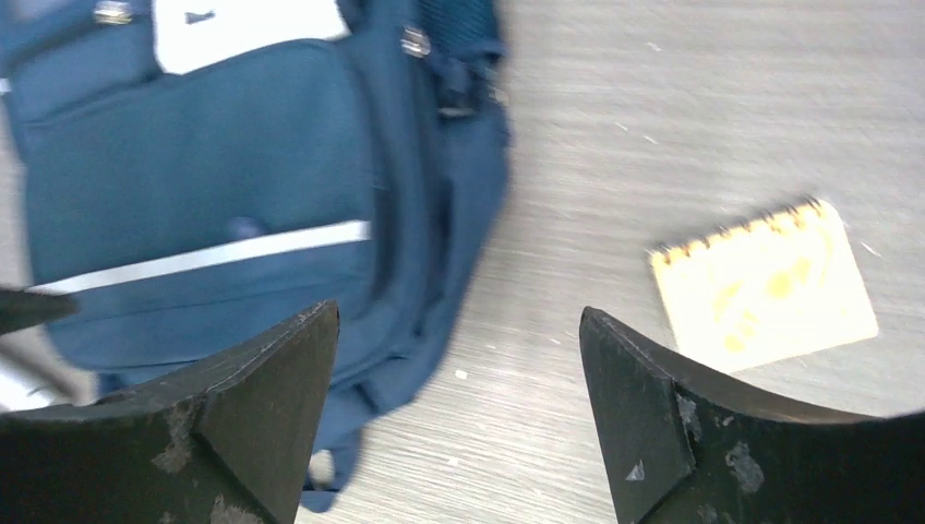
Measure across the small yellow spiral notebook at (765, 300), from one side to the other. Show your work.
Physical size ≈ 8.4 cm
Edges: (742, 225), (784, 359)
Size in pixels = √((784 − 742)² + (359 − 225)²) = 140 px
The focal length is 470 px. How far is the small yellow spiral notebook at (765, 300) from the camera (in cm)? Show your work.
Distance = focal length × physical size ÷ size in pixels = 470 × 8.4 ÷ 140 = 28.2 cm
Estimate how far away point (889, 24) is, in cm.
28.5
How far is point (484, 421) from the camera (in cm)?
33.0
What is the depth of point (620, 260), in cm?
31.5
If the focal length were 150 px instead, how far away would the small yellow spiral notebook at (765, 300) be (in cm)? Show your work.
Distance = focal length × physical size ÷ size in pixels = 150 × 8.4 ÷ 140 = 9.0 cm
